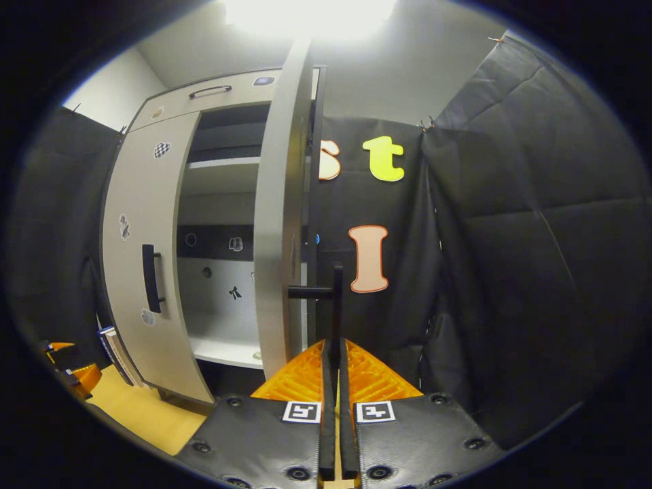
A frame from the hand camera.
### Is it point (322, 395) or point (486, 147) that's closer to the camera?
In the comparison between point (322, 395) and point (486, 147), the closer to the camera is point (322, 395).

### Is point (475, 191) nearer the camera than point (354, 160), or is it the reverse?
Comparing point (475, 191) with point (354, 160), the nearer to the camera is point (475, 191).

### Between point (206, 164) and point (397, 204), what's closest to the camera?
Measured from the camera, the closer of point (206, 164) and point (397, 204) is point (206, 164).

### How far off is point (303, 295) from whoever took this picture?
Relative to the camera, point (303, 295) sits at a depth of 12.6 centimeters.

